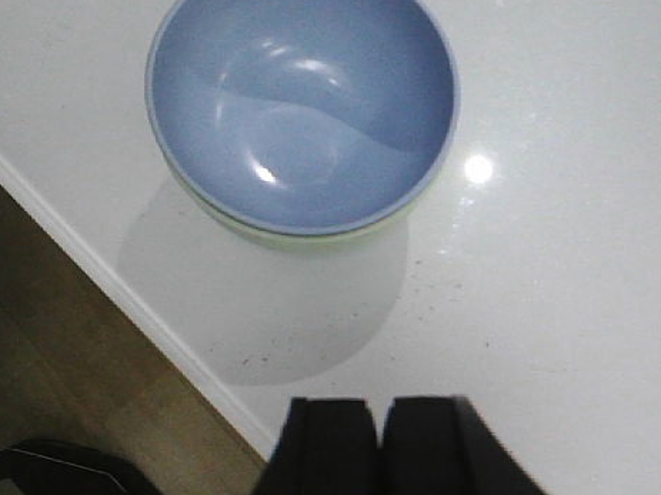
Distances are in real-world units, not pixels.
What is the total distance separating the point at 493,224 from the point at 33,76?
0.261m

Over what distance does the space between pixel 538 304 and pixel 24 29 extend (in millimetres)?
320

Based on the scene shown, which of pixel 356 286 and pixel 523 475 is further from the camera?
pixel 356 286

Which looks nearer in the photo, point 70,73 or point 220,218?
point 220,218

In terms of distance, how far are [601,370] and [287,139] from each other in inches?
7.56

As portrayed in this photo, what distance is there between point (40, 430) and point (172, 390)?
0.186 metres

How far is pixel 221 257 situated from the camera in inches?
13.93

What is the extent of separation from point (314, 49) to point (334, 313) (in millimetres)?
134

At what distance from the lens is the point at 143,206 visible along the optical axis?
0.365 m

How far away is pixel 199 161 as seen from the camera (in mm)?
327

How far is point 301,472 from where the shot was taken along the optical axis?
92mm

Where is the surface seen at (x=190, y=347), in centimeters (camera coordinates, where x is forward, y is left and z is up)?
(33.5, 6.6, -4.7)

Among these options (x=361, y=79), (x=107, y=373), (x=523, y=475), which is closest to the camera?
(x=523, y=475)

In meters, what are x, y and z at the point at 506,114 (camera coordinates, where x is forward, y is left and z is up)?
(0.393, -0.099, 0.075)

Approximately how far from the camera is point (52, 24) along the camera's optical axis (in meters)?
0.411

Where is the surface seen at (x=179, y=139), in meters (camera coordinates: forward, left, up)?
(0.317, 0.067, 0.048)

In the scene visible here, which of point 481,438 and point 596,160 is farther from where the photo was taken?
point 596,160

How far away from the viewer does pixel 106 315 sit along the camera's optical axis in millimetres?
1095

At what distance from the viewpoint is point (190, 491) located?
0.990 meters

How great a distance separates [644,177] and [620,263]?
0.182 ft

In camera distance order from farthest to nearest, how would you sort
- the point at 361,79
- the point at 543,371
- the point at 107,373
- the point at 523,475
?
the point at 107,373
the point at 361,79
the point at 543,371
the point at 523,475

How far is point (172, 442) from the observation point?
3.338 ft

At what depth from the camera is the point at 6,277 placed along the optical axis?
1.122 m
